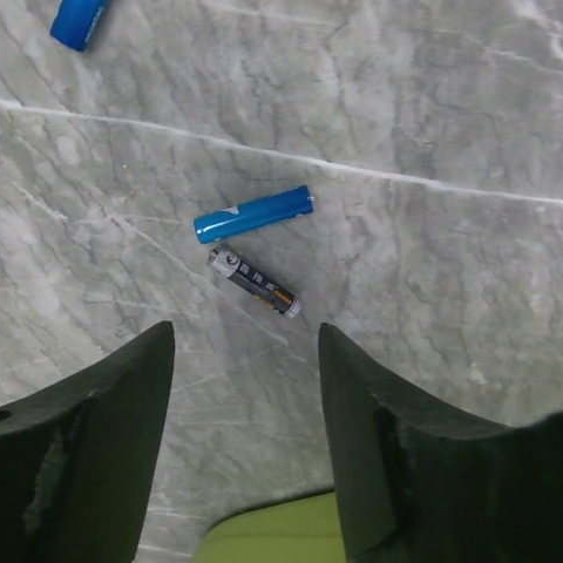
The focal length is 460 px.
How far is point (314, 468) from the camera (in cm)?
26.4
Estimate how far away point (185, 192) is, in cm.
16.7
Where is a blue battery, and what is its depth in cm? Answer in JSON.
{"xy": [253, 211], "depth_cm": 16.3}
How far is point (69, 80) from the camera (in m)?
0.14
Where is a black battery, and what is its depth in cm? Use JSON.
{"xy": [253, 280], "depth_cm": 18.1}
